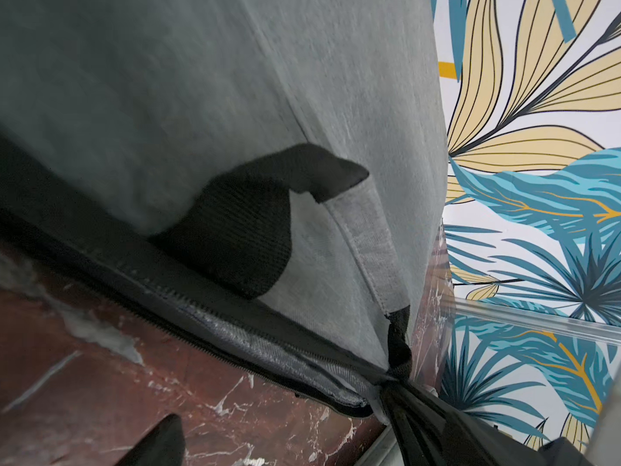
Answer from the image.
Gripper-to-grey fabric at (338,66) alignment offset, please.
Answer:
Right 13mm; up 103mm.
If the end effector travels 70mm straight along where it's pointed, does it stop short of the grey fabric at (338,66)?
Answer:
Yes.
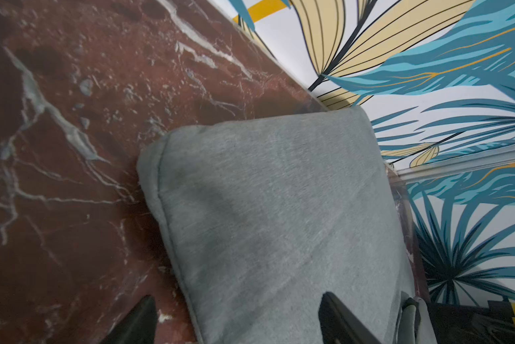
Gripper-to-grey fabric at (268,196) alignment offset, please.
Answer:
Right 19mm; up 13mm.
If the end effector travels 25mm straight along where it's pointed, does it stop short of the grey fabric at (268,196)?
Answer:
Yes.
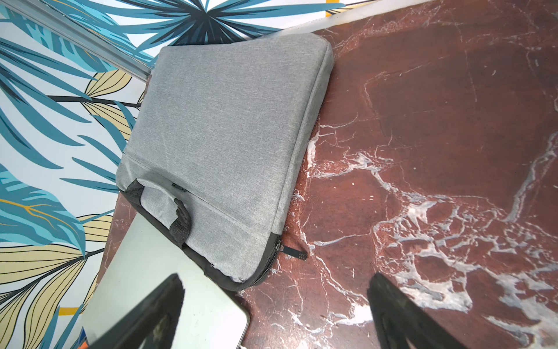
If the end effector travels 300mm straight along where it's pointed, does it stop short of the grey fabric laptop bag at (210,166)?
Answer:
No.
